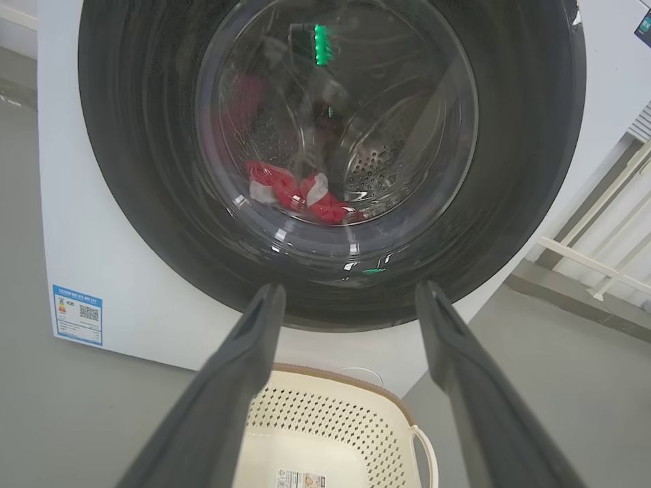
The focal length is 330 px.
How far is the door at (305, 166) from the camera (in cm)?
34.1
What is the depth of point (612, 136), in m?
0.369
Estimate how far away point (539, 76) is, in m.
0.300
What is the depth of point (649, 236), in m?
1.265
